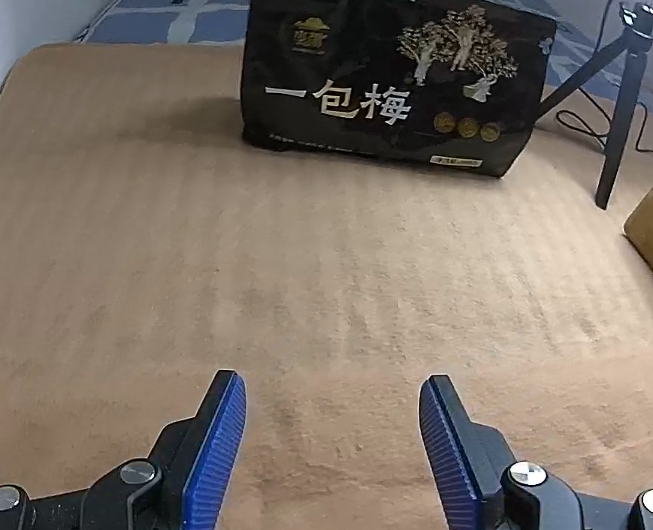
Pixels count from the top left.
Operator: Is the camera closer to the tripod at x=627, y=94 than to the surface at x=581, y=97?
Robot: yes
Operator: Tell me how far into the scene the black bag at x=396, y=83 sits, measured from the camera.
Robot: about 333 mm
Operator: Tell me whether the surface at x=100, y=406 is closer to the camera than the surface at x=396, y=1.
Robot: yes
